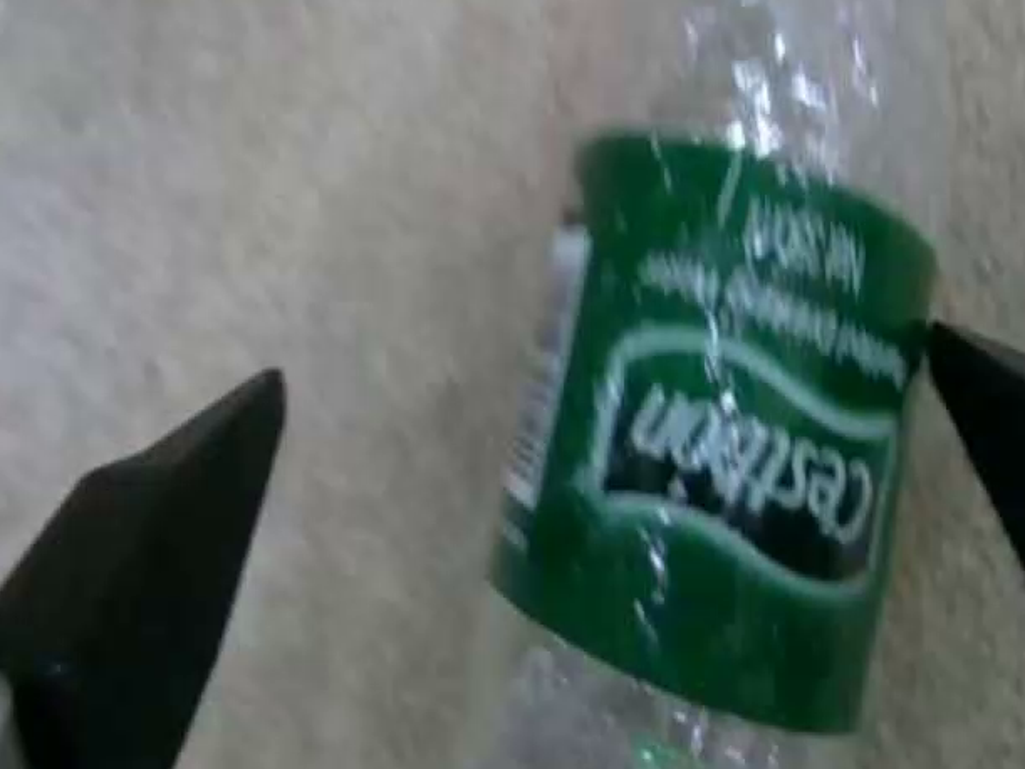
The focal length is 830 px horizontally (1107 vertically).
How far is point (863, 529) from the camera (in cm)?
11.4
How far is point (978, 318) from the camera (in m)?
0.16
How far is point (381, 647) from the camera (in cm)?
17.2
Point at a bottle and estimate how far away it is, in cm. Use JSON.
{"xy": [697, 526], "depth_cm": 10.8}
